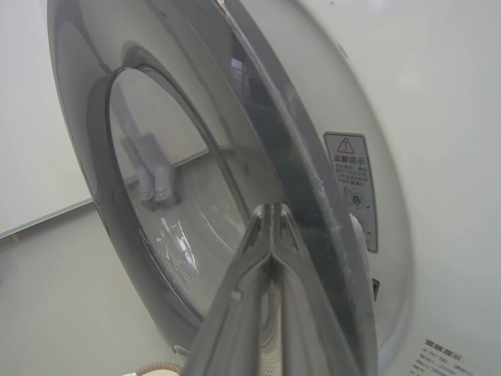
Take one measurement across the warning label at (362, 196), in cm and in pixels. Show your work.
Real span: about 7.6 cm
Edges: (342, 133), (378, 246)
Span in pixels = sqrt((378 - 342)^2 + (246 - 133)^2) = 119 px
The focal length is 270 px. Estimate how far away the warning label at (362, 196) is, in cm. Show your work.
Depth = focal length * real span / span in pixels = 270 * 7.6 / 119 = 17.2 cm
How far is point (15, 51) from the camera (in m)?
0.745
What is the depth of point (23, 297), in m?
0.741
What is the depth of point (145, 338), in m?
0.627
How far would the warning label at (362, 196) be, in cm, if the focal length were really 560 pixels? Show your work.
Depth = focal length * real span / span in pixels = 560 * 7.6 / 119 = 35.8 cm
